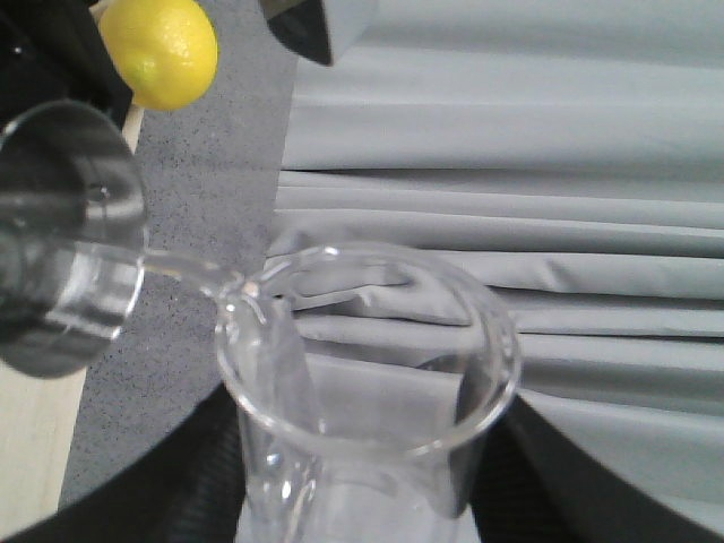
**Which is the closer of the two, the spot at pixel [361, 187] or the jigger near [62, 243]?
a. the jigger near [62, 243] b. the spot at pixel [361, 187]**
a

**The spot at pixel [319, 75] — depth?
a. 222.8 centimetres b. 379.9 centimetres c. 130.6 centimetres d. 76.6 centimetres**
d

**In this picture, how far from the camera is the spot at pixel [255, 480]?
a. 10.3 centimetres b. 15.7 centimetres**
a

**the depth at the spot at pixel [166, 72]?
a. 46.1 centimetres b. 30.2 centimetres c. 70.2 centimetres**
b

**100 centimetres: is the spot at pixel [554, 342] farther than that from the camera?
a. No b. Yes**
a

